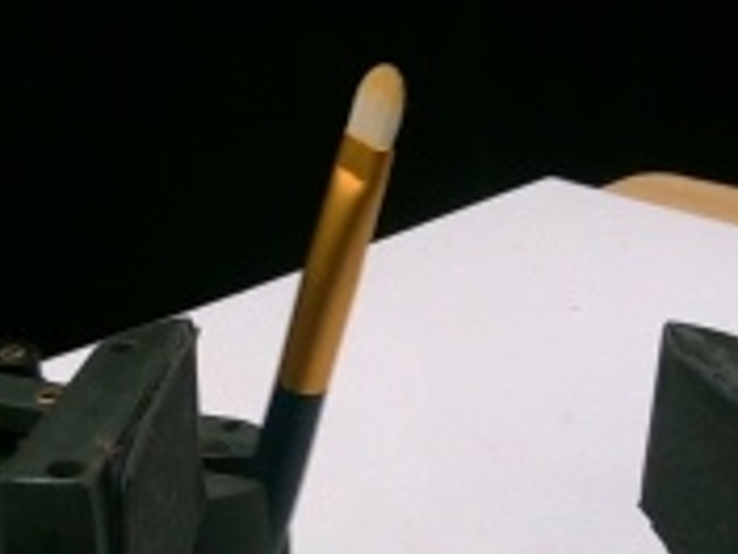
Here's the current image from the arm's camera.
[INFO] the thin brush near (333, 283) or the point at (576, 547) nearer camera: the thin brush near (333, 283)
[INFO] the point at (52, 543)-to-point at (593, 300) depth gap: 40 cm
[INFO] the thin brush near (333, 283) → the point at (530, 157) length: 150 cm
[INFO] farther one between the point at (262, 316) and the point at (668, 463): the point at (262, 316)
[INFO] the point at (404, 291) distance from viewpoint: 51 cm
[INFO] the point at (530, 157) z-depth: 158 cm
